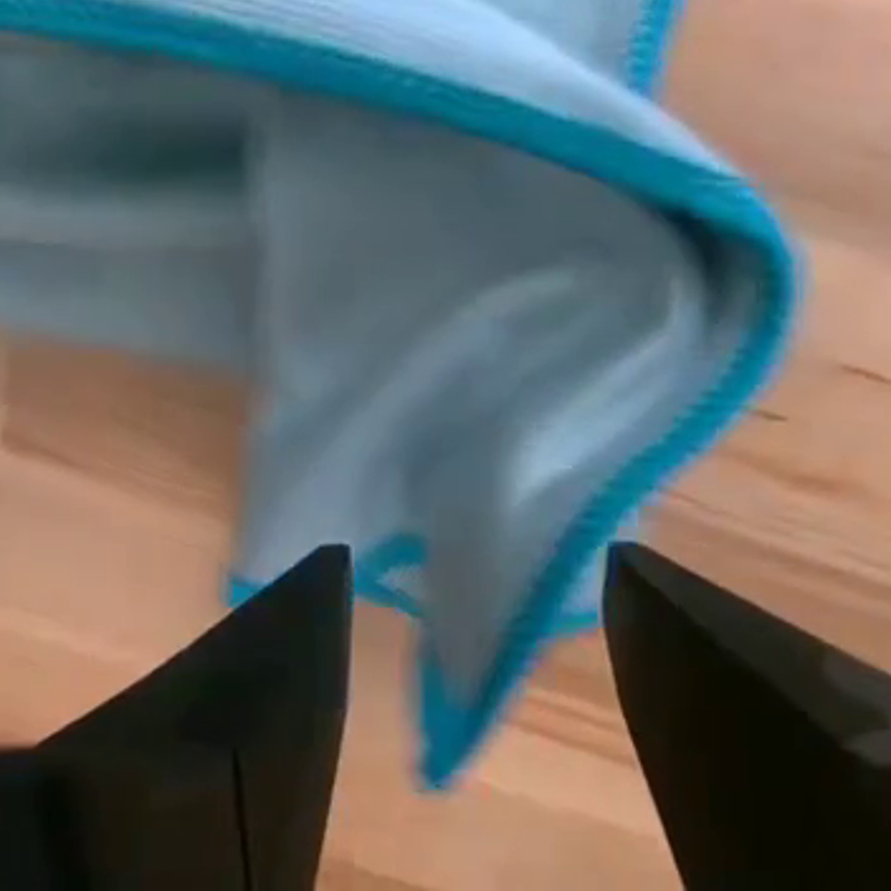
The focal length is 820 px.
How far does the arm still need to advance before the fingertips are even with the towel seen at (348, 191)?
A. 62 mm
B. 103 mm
A
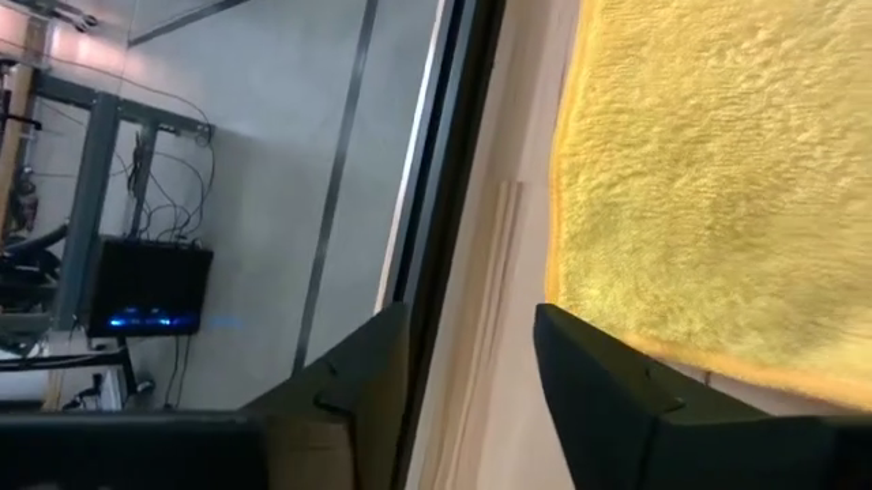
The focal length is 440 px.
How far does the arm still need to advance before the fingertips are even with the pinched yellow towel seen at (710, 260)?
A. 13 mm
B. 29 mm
B
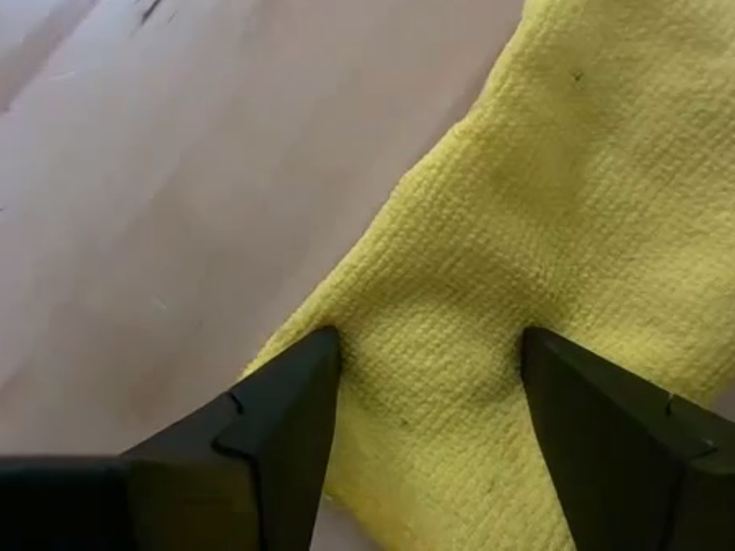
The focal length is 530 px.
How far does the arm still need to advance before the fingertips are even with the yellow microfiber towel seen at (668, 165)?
14 mm
